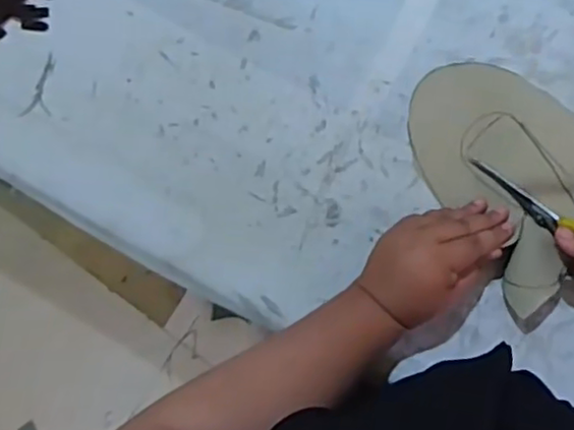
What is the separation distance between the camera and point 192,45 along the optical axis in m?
0.710

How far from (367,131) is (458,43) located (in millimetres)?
120

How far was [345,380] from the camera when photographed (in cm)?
53.3

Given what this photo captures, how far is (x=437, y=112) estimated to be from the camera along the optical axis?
626 millimetres

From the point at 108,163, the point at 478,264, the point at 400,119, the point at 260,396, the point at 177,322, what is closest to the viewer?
the point at 260,396

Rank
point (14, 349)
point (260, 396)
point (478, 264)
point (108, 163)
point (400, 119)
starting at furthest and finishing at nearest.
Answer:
point (14, 349), point (108, 163), point (400, 119), point (478, 264), point (260, 396)

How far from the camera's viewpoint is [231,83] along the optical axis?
69.4 centimetres

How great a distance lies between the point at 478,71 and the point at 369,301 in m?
0.239

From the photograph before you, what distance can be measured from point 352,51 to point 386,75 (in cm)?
4.3

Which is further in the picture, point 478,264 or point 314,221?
point 314,221

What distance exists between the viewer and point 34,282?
6.166ft

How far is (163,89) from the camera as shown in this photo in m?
0.713

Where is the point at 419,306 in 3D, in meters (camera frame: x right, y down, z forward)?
(0.111, 0.076, 0.547)

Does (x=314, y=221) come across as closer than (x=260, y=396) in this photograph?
No

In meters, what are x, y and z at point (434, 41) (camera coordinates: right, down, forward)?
(0.142, -0.167, 0.634)

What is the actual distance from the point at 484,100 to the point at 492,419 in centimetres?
28.7

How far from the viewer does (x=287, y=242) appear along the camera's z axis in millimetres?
660

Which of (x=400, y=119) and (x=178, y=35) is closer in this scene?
(x=400, y=119)

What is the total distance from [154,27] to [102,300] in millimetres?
1354

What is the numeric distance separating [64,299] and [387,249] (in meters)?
1.512

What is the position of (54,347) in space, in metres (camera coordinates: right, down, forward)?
(-0.622, 0.363, 1.944)

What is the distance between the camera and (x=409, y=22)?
0.644 m

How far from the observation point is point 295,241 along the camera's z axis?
0.658m
